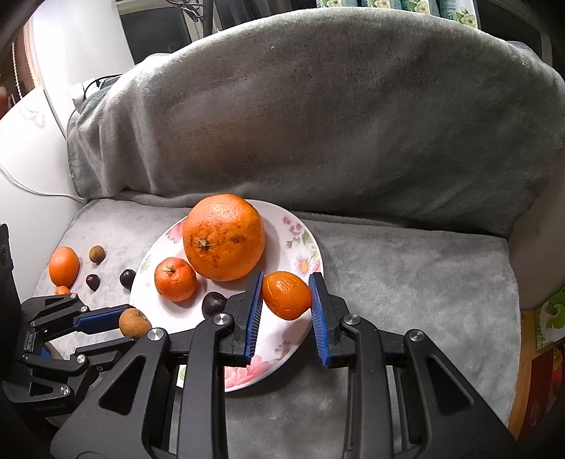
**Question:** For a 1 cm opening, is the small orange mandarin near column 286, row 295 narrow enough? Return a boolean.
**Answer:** False

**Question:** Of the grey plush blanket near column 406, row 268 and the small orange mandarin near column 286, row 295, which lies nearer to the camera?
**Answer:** The small orange mandarin

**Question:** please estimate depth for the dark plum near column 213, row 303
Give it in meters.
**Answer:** ~0.154 m

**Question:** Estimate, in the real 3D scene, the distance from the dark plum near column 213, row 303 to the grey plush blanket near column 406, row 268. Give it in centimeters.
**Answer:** ~16.1 cm

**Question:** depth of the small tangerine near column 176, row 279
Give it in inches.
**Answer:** ~6.5 in

